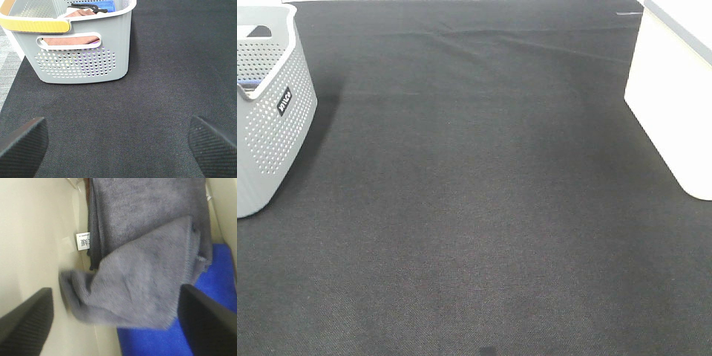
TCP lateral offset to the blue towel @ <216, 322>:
right by 38 millimetres
